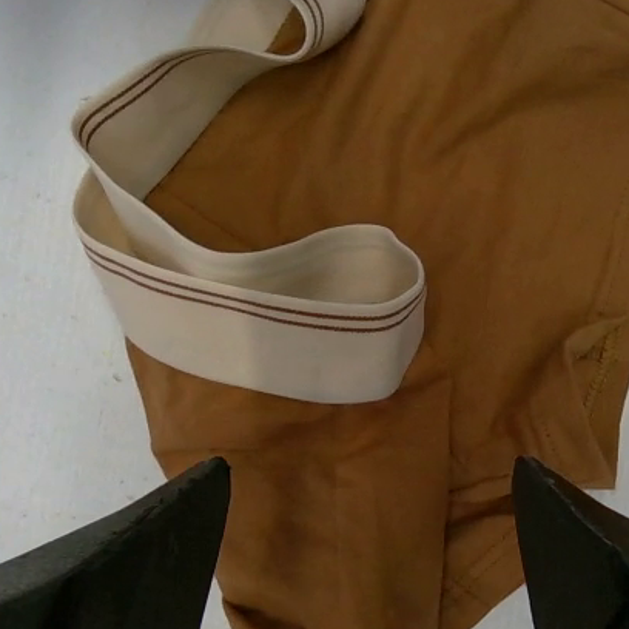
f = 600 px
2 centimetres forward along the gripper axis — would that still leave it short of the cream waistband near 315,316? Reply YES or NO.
YES
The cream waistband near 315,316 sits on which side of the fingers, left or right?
left
